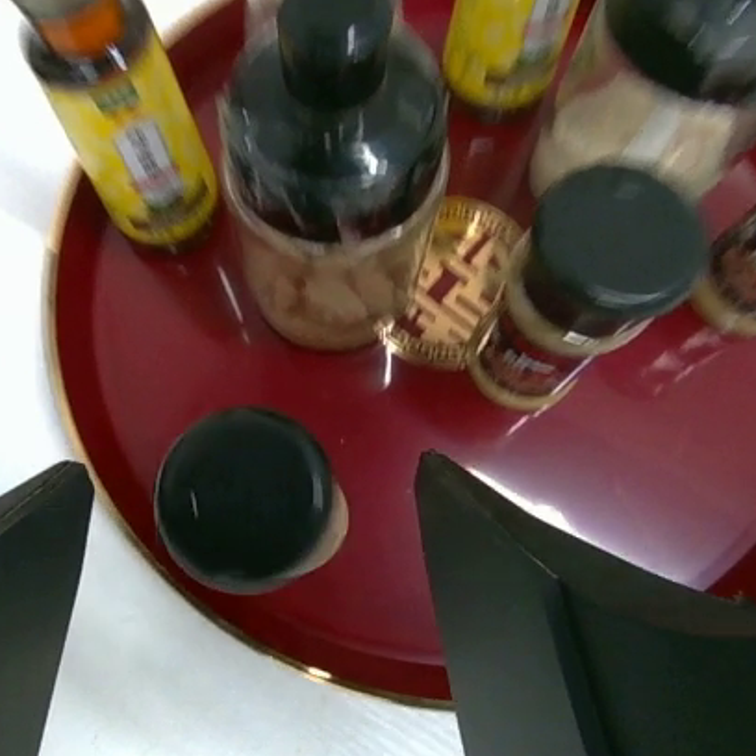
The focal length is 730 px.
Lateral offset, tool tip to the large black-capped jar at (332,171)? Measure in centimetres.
right: 1.9 cm
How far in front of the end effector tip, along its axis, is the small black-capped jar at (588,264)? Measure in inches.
about 1.8 in
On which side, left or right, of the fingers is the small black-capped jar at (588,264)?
right
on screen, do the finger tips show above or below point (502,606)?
above
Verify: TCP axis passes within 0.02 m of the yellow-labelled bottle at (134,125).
no
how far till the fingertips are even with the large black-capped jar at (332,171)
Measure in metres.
about 0.068 m
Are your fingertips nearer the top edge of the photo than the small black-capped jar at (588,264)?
no
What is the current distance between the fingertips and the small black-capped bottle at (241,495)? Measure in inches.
about 0.2 in
